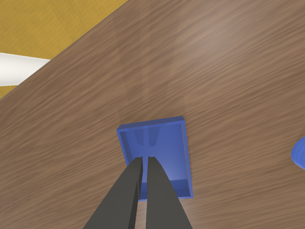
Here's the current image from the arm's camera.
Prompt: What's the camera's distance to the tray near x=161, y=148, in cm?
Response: about 14.5 cm

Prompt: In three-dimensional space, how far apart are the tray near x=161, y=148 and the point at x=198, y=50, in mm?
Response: about 110 mm

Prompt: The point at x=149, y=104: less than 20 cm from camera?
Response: yes

